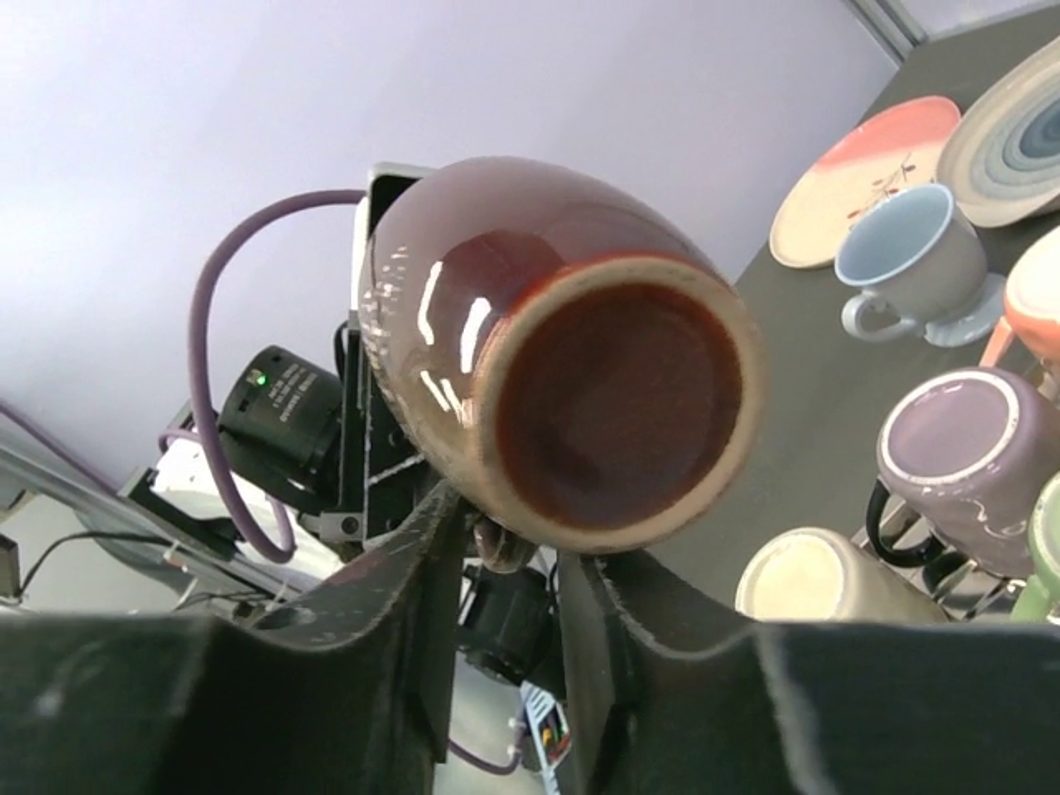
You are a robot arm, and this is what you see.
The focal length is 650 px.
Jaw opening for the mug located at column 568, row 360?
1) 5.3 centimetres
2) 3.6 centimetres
1
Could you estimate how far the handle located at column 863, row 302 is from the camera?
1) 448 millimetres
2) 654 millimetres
1
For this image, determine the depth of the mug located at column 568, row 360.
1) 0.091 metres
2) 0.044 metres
1
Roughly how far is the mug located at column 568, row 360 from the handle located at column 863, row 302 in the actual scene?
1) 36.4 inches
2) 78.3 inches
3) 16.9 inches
3
